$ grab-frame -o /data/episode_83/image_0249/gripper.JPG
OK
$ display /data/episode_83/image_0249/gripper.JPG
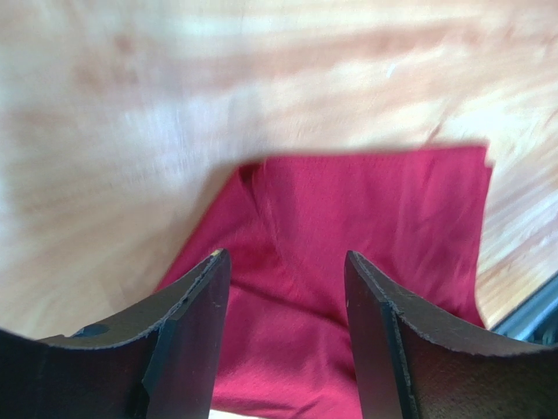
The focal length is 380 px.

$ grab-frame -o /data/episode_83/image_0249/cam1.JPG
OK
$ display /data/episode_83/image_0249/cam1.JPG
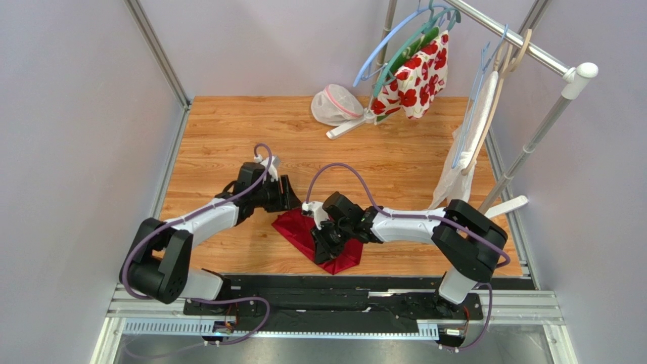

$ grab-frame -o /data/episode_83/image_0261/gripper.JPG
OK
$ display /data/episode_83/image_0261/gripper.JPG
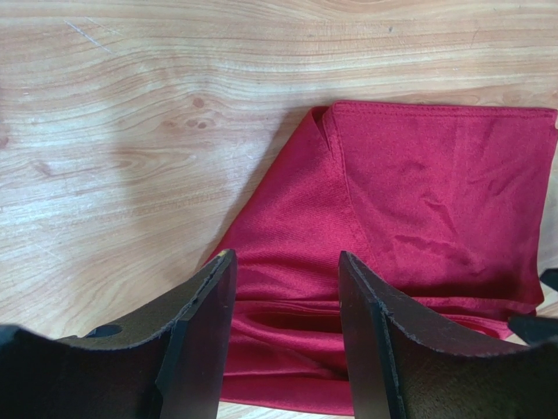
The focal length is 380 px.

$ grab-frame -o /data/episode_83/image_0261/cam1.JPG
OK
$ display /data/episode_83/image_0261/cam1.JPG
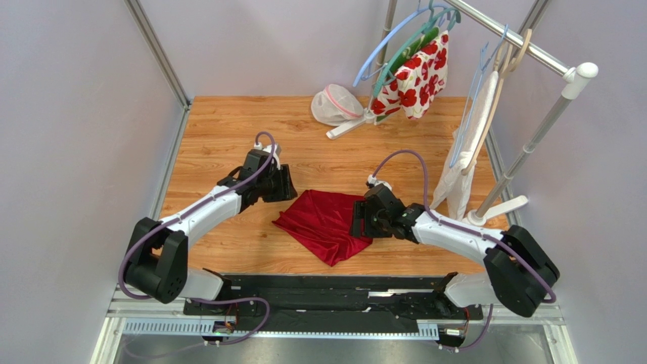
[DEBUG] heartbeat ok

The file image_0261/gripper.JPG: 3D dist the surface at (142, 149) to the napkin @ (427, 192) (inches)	7.3
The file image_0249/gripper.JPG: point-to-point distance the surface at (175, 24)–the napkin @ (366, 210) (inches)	5.7
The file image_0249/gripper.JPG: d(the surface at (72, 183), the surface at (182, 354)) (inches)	3.6
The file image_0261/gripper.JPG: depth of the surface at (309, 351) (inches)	9.7
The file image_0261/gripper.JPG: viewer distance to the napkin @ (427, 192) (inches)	10.2
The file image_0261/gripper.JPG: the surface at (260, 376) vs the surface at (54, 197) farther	surface at (260, 376)
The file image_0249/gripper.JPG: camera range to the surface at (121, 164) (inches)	5.9
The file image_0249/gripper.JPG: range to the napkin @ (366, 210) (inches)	9.1
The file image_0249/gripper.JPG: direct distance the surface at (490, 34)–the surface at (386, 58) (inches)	4.2
